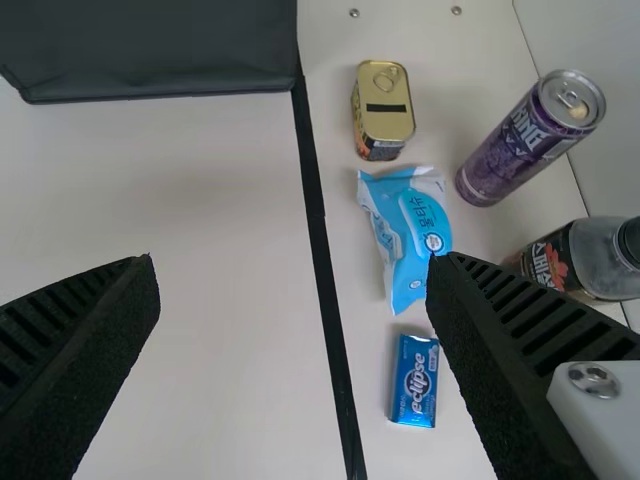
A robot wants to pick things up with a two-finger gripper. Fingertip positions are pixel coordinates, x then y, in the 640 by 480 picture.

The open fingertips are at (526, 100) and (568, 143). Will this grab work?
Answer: No

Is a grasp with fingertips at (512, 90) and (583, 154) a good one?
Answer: Yes

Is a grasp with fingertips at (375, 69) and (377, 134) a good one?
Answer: No

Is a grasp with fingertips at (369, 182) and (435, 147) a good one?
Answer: No

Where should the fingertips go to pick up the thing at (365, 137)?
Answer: [[344, 127], [417, 136]]

